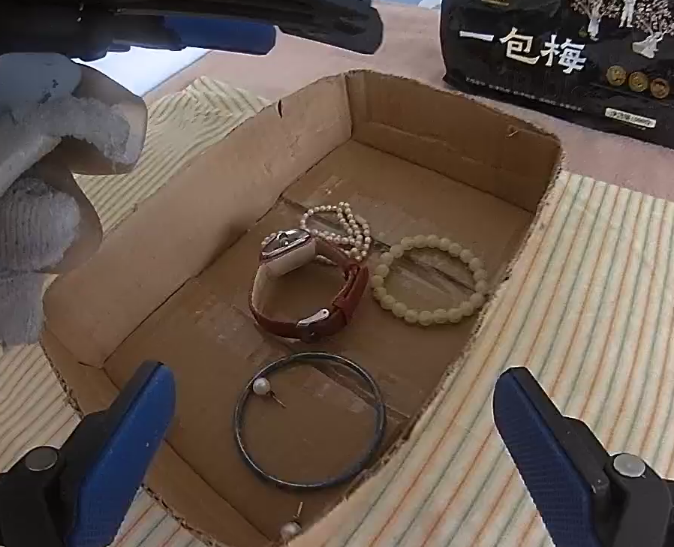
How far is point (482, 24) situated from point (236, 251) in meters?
0.276

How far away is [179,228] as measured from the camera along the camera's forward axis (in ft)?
0.828

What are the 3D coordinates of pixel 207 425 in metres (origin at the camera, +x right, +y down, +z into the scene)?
(-0.062, 0.075, 0.211)

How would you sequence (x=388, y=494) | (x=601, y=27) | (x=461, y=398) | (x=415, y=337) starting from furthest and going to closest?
(x=601, y=27), (x=415, y=337), (x=461, y=398), (x=388, y=494)

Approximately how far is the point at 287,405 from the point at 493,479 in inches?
4.02

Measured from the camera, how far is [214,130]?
37.1 cm

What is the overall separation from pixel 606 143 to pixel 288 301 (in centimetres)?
28.4

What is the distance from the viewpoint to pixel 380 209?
0.941 ft

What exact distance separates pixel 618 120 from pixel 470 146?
0.165 metres

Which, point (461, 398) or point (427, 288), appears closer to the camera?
point (461, 398)

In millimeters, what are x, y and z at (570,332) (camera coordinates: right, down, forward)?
(124, 33, 222)

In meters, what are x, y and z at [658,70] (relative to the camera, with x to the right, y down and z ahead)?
(0.259, -0.156, 0.277)

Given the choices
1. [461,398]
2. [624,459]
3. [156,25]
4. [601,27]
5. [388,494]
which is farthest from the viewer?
[601,27]

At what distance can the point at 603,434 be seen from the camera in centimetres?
18.5

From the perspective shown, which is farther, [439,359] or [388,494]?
[439,359]

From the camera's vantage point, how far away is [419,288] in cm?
24.9

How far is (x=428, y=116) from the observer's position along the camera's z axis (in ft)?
0.937

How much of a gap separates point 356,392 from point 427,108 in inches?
7.17

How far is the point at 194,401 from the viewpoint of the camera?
8.65 inches

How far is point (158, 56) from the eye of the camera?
460 millimetres

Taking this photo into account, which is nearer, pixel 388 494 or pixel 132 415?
pixel 132 415

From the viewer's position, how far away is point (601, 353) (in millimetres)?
210

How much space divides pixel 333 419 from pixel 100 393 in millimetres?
115
